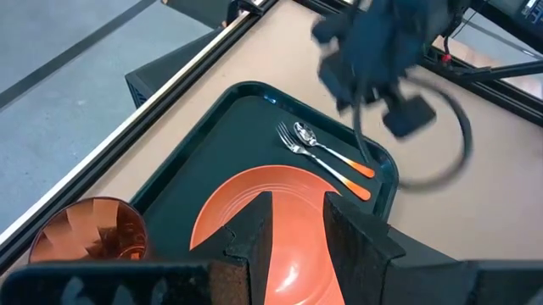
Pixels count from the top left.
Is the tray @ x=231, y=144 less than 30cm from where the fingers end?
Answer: No.
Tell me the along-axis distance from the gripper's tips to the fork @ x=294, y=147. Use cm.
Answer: 38.6cm.
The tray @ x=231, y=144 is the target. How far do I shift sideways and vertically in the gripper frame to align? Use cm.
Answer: 9.0cm to the left / 9.8cm down.
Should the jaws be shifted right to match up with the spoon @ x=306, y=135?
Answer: Yes.
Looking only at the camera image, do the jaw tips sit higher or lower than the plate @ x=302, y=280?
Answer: Higher.
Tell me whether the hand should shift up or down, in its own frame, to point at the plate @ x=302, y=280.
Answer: Down.
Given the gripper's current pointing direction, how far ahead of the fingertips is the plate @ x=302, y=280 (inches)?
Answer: 8.6in.
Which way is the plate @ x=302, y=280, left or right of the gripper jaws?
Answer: Right.
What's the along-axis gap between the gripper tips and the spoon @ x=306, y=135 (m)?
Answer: 0.402m.
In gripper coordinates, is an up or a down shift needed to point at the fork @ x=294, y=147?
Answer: Down.
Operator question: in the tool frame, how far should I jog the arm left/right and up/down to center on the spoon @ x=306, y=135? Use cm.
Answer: 5.0cm to the right / 8.7cm down.
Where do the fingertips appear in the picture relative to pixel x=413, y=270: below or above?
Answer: Above.
